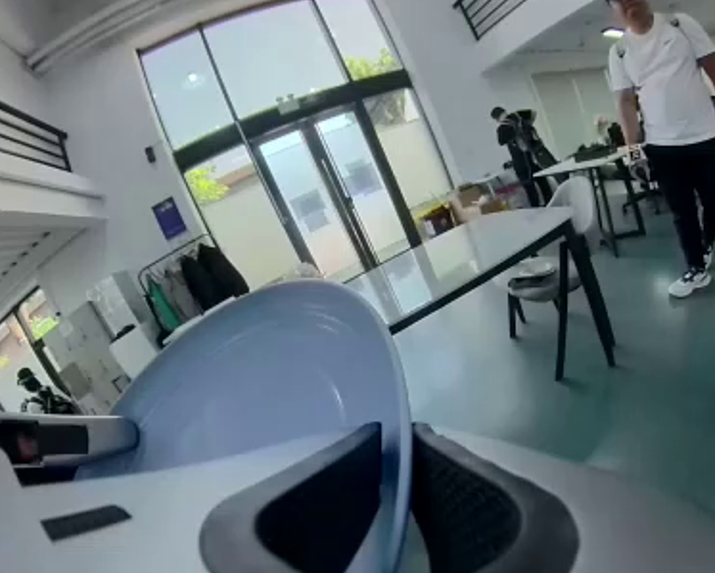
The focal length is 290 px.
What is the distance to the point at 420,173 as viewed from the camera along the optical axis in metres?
4.08

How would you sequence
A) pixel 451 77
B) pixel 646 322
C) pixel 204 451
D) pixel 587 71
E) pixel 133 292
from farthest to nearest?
pixel 587 71
pixel 451 77
pixel 133 292
pixel 646 322
pixel 204 451

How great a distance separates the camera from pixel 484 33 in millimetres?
3289

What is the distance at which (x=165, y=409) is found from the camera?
0.558 ft

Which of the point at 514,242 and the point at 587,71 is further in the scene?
the point at 587,71

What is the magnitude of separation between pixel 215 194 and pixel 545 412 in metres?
4.03

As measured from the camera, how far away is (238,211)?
3646mm

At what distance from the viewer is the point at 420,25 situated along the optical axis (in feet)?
11.29

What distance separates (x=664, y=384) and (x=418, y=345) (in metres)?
1.40

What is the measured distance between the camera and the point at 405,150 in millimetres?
3992

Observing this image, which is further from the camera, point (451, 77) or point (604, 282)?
point (451, 77)

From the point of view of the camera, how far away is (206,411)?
0.17 meters

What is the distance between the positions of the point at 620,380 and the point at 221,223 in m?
4.13

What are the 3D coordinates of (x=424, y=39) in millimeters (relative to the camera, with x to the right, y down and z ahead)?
(888, -3724, 3485)

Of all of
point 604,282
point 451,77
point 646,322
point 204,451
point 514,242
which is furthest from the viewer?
point 451,77

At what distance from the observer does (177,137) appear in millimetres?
3235

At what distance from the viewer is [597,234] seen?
0.90 metres

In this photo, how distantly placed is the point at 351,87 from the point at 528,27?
2.55m

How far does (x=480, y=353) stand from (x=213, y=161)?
377.2 centimetres

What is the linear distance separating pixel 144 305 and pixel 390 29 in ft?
16.52

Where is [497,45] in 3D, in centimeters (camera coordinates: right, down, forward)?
(192.2, -356.1, 318.0)

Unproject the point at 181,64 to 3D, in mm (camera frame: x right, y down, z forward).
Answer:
(-2417, -2880, 3045)
